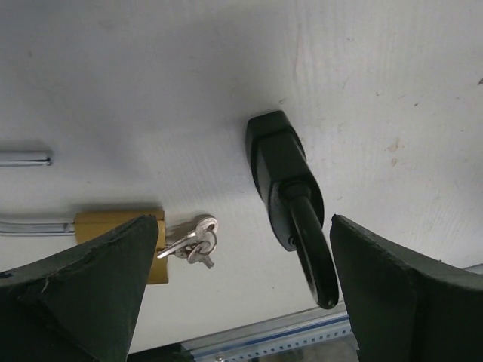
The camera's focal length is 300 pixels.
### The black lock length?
Probably 9.1 centimeters.

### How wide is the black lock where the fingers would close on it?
About 2.5 centimeters across.

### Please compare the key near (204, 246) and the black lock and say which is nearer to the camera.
Should be the black lock.

